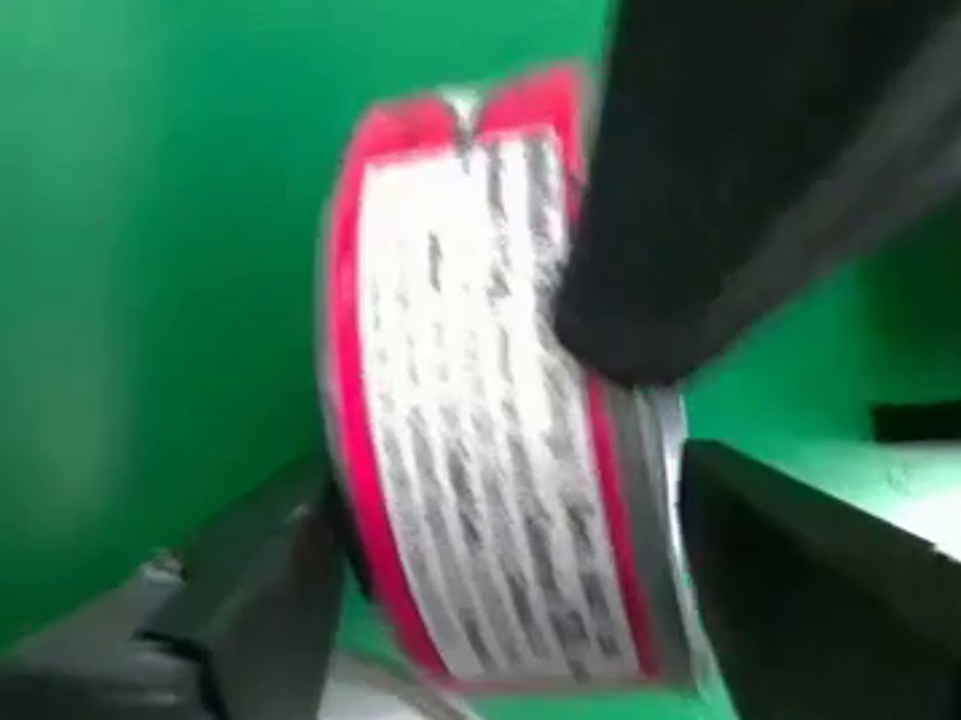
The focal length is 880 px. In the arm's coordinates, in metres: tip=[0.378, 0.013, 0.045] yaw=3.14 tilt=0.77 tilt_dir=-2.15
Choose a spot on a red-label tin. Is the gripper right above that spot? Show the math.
Red-label tin: pixel (487, 382)
Going straight down, the gripper lands at: (504, 487)
Offset right in the picture: about -0.014 m
Offset up in the picture: about 0.009 m
Picture right, in the arm's axes = (cos(yaw), sin(yaw)) = (cos(3.14), sin(3.14)) = (-1.000, 0.002)
Picture up, in the arm's axes = (-sin(yaw), cos(yaw)) = (-0.002, -1.000)
Move = offset right * picture right + offset up * picture up = -0.014 * (-1.000, 0.002) + 0.009 * (-0.002, -1.000) = (0.014, -0.009) m
Goal = tip + move = (0.378, 0.013) + (0.014, -0.009) = (0.392, 0.004) m
Length of the move = sqrt(0.014^2 + (-0.009)^2) = 0.017 m
Lined up (within 0.02 m)? 0.017 < 0.02, so yes
